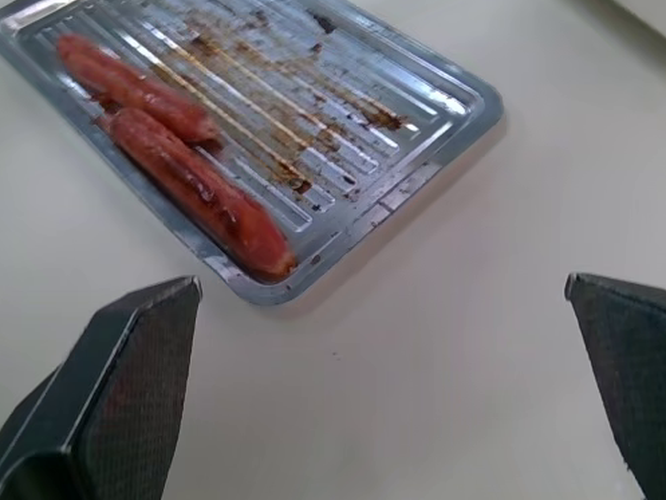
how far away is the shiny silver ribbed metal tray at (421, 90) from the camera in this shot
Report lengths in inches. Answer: 9.8 in
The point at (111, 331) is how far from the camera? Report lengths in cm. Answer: 7.0 cm
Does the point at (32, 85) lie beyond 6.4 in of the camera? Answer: yes
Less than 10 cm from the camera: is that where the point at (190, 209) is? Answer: no
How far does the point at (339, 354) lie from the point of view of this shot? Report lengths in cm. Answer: 18.0 cm
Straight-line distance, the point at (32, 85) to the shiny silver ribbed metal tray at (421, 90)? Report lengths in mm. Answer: 188 mm
